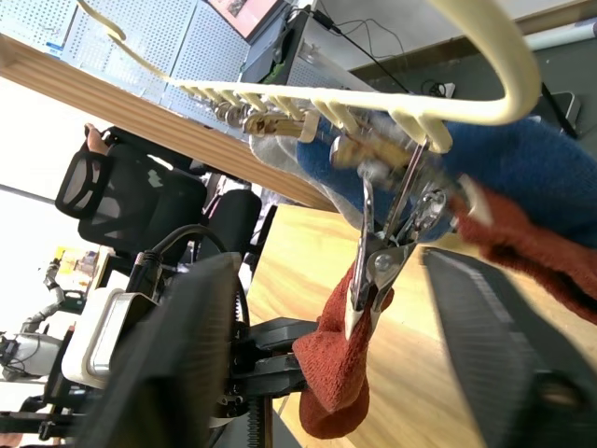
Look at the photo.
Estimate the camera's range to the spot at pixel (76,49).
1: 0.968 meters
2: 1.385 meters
2: 1.385 meters
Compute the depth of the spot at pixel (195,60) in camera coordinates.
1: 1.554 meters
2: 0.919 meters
1: 1.554 meters
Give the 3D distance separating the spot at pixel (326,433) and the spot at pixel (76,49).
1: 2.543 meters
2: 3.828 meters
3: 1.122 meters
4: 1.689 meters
4: 1.689 meters
